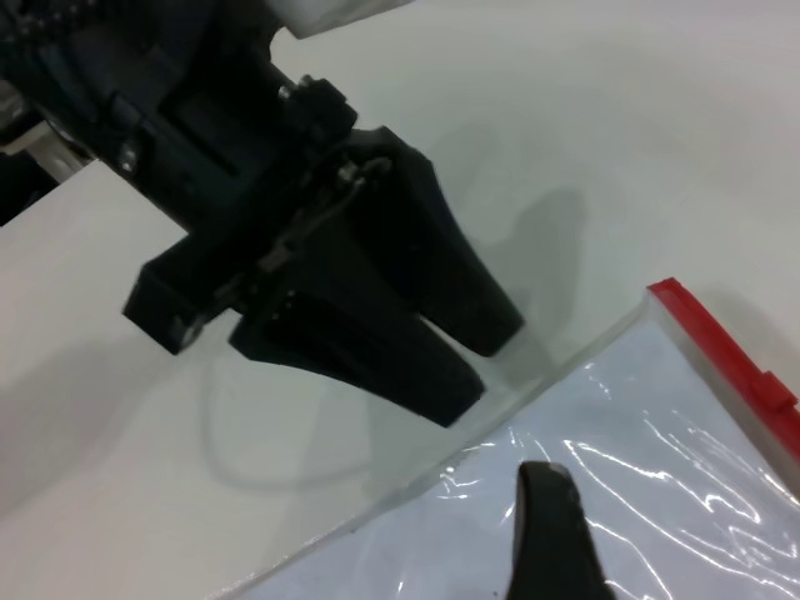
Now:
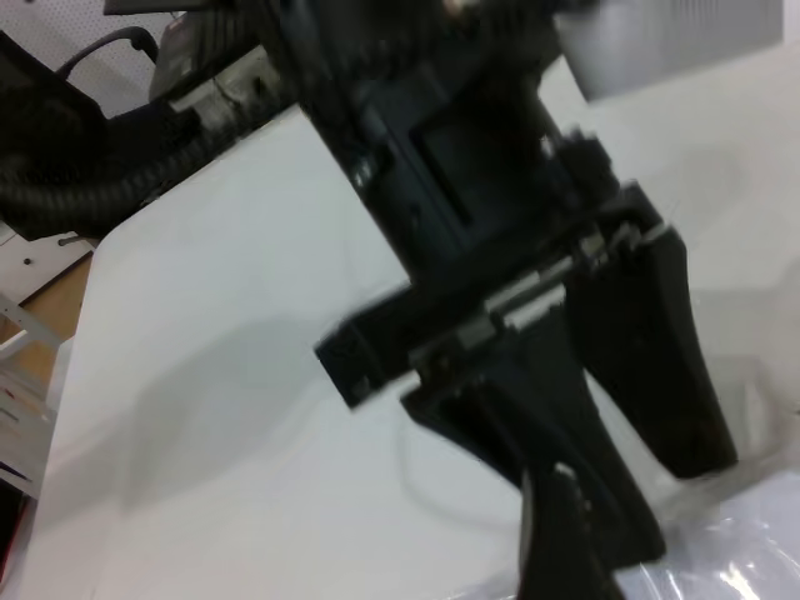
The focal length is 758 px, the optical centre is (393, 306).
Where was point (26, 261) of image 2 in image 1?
out of view
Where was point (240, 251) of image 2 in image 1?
[66, 293]
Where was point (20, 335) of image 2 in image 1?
out of view
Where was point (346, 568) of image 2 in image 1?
out of view
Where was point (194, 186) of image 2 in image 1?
[17, 228]
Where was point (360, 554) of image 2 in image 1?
out of view
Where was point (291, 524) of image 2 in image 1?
[115, 579]
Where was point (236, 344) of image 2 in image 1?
[59, 391]
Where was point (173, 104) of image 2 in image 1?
[4, 148]
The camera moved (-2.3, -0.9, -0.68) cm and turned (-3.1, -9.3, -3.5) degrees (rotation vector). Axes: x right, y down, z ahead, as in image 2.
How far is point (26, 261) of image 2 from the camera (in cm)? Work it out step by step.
In image 1: out of view, so can't triangulate
Depth by eye ≈ 282.7 cm
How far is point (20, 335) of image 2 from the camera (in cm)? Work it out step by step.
In image 1: out of view, so can't triangulate
Depth by eye ≈ 136.4 cm
